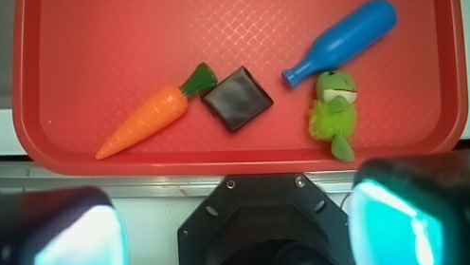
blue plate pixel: Blue plate not found
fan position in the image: Fan not visible
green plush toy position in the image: (334, 111)
